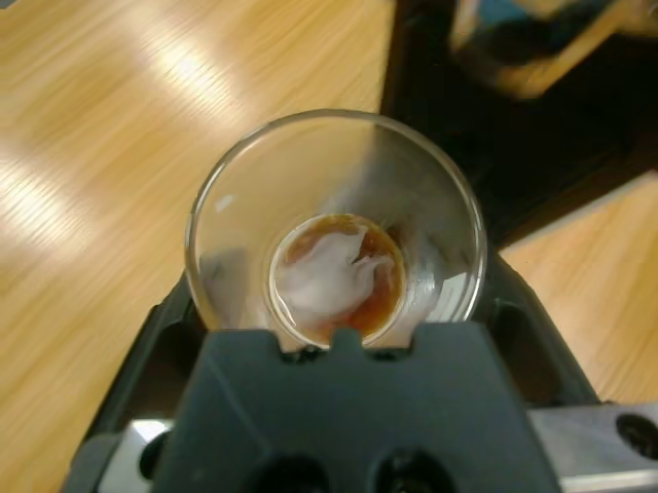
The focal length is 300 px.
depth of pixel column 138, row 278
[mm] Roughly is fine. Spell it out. One hundred seventy-six millimetres
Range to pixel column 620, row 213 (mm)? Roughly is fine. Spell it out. One hundred ninety-six millimetres
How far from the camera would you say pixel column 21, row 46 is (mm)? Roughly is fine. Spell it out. Two hundred seventeen millimetres
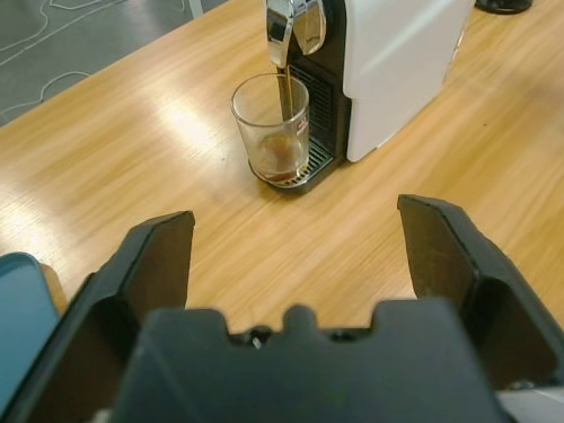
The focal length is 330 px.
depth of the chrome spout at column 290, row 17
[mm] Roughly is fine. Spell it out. Two hundred sixty-two millimetres
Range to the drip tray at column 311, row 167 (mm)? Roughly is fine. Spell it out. Three hundred seventy-eight millimetres
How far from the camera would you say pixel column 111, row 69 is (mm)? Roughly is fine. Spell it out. Five hundred fifty-three millimetres
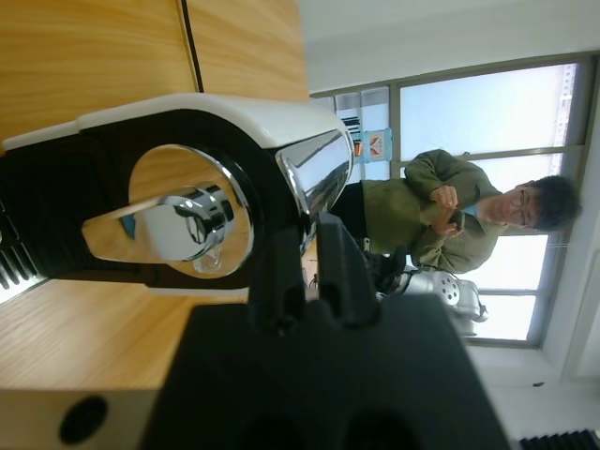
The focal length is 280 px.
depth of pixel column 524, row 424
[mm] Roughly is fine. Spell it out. Two thousand one hundred thirty-one millimetres
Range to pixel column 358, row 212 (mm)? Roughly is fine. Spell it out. One thousand two hundred thirty-three millimetres
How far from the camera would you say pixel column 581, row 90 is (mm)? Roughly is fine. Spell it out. One thousand eight hundred millimetres
